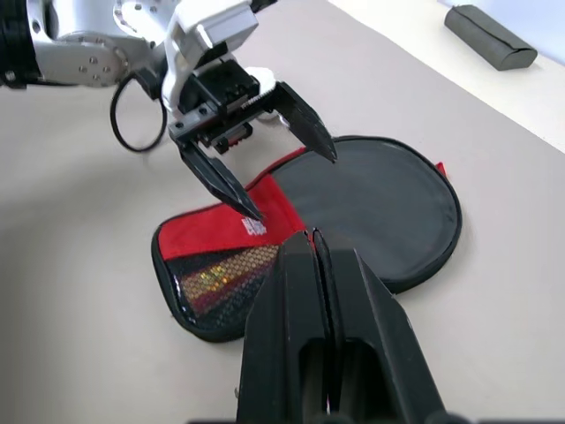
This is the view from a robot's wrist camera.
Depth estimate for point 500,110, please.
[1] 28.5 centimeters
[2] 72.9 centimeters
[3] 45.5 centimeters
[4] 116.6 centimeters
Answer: 3
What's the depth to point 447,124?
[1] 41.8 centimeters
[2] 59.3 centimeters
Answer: 1
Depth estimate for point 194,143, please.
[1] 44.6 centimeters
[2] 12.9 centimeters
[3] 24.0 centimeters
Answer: 3
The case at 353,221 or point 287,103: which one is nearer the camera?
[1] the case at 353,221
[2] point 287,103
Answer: 2
